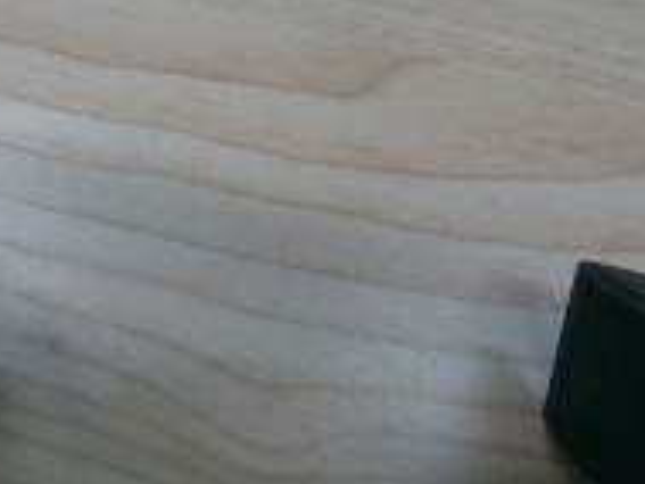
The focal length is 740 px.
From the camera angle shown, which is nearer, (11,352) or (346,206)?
(11,352)

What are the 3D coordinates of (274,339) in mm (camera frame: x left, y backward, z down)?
(7, -107, 14)

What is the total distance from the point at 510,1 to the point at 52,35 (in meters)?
0.085

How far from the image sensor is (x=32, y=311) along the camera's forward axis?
0.336 ft

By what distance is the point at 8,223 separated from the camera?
10.9cm

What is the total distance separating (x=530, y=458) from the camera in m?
0.105

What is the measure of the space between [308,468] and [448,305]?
0.033 metres

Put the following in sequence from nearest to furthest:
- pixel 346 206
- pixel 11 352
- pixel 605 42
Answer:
pixel 11 352 → pixel 346 206 → pixel 605 42

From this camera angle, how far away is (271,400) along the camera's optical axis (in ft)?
0.336

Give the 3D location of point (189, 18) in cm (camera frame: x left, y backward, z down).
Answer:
(2.4, -13.5, -4.1)

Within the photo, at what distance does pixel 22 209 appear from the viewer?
0.362ft

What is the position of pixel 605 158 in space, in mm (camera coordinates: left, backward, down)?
(-45, -133, -14)

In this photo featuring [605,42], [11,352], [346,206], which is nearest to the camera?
[11,352]

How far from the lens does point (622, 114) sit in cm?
13.8

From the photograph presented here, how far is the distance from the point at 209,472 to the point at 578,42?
0.102 meters

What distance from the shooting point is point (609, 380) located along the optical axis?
0.086 m

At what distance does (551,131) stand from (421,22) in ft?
0.101

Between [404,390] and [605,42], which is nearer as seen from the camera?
[404,390]

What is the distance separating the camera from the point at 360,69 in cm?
13.5

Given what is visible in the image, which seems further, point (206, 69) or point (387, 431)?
point (206, 69)

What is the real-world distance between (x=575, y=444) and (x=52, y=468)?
67 mm

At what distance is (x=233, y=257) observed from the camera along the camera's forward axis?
112 mm
